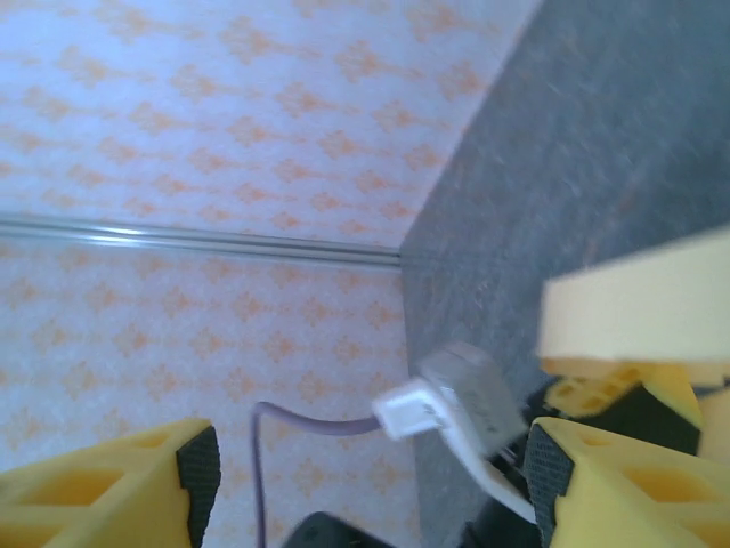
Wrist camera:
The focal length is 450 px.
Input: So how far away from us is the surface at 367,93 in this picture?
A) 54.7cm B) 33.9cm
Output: A
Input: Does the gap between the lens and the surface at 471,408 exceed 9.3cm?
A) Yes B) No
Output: A
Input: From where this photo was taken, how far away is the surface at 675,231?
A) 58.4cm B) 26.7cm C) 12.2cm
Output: B
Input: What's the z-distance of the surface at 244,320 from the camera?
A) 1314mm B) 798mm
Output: B
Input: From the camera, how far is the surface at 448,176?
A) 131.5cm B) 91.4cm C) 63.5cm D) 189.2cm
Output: C
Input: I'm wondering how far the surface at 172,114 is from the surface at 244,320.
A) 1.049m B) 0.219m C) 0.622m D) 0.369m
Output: D
